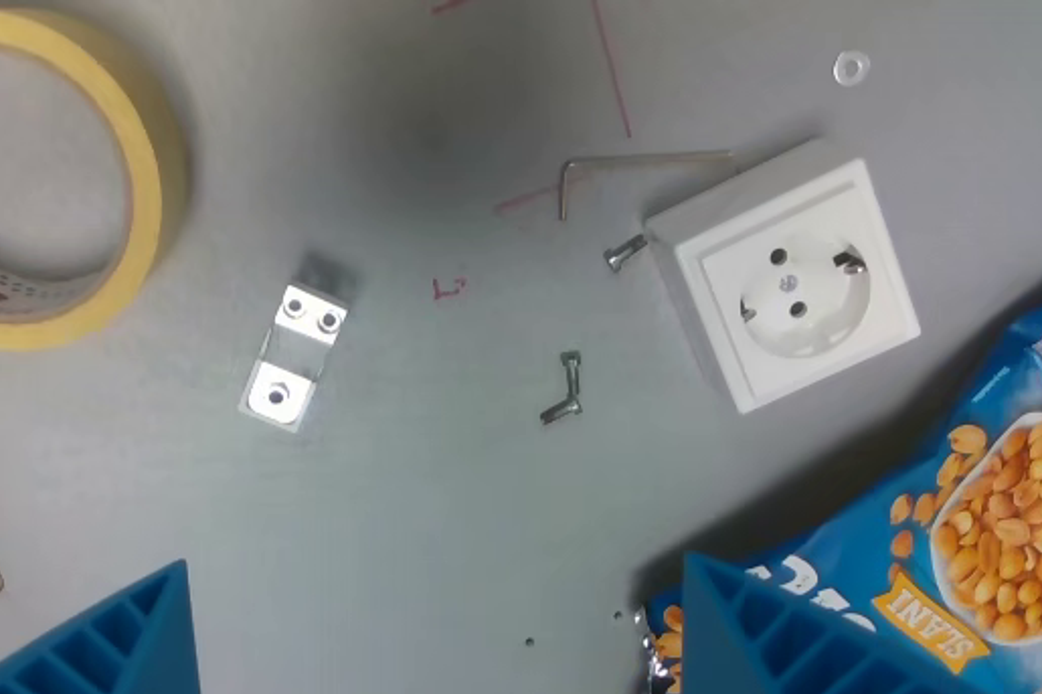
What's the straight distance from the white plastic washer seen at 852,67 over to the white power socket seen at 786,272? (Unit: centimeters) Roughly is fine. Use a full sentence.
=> From the white plastic washer seen at 852,67 to the white power socket seen at 786,272 it is 8cm.
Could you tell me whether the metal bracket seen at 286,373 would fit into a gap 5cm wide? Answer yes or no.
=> yes
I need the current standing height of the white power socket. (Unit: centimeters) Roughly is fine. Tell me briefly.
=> The white power socket rises 5cm from the table.
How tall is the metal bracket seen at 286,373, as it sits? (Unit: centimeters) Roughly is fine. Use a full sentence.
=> In this pose, the height of the metal bracket seen at 286,373 is 3cm.
